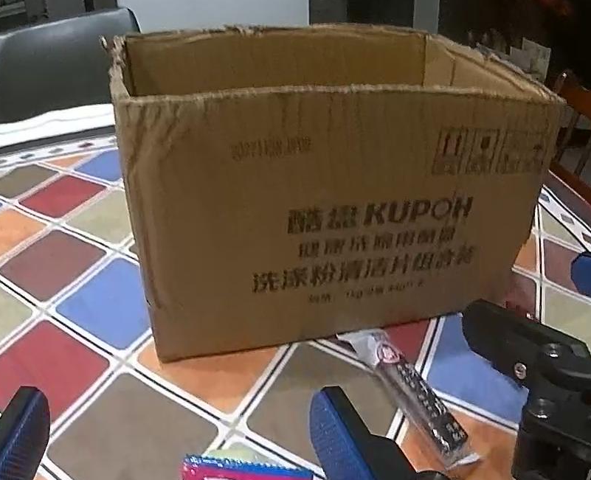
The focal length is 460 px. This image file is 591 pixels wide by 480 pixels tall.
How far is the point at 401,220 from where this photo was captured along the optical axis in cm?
22.2

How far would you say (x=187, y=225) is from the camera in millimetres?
188

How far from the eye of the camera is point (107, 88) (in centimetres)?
91.3

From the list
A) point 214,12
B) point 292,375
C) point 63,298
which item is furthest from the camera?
point 214,12

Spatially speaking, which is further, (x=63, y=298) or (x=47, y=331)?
(x=63, y=298)

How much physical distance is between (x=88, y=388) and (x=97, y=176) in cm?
26.1

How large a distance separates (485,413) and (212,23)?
1337 mm

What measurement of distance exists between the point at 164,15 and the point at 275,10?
349 mm

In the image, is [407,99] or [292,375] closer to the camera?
[407,99]

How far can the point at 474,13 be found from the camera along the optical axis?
2290 mm

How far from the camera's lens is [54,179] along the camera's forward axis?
1.362 feet

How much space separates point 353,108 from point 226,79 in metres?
0.148

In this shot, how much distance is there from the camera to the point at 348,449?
0.092 meters

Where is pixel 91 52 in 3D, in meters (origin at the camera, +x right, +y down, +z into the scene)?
(-0.433, -0.434, 0.884)

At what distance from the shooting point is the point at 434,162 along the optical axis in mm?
206

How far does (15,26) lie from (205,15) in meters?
2.262

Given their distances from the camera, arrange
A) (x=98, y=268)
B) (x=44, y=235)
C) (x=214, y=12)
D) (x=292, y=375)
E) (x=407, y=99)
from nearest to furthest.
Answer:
(x=407, y=99) < (x=292, y=375) < (x=98, y=268) < (x=44, y=235) < (x=214, y=12)

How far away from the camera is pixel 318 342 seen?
26.4 centimetres

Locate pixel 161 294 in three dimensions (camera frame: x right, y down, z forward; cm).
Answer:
(-6.3, 2.6, 20.7)

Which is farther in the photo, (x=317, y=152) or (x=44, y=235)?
(x=44, y=235)

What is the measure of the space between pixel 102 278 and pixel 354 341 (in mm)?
176

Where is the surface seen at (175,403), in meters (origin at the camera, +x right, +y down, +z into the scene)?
(-0.061, 0.086, 0.220)

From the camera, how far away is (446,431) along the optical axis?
0.658 feet
